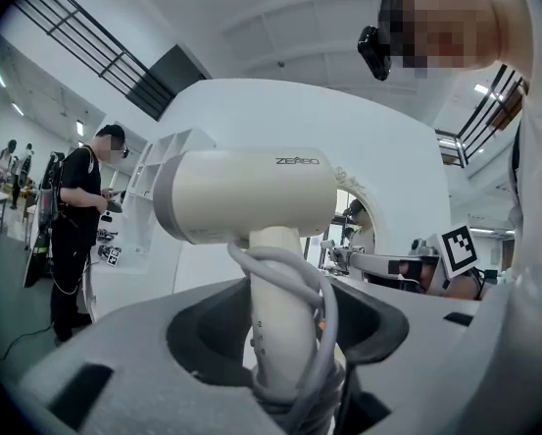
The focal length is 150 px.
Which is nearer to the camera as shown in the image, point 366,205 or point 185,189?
point 185,189

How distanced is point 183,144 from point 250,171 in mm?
1353

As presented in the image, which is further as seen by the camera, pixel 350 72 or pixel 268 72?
pixel 268 72

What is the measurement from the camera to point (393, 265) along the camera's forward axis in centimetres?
15.7

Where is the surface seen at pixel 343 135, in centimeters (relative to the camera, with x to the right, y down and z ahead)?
(44.8, -51.5, 77.3)

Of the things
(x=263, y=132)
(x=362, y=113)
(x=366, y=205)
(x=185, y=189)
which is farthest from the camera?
(x=263, y=132)

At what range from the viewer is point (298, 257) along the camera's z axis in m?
0.098

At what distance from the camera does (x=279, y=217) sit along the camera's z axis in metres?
0.104

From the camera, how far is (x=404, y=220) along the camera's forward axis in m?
0.558

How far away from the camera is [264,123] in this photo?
1062 millimetres

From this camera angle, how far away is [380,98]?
300.1cm

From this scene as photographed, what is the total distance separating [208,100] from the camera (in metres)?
1.630

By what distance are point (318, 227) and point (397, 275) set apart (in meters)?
0.153

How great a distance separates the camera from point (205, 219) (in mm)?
106

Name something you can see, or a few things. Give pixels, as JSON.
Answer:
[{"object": "grey cord", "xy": [329, 321]}]

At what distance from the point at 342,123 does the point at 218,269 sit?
49.60 inches

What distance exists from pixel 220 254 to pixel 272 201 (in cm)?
93.4

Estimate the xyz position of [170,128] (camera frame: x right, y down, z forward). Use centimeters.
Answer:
(-167.5, -139.6, 193.1)
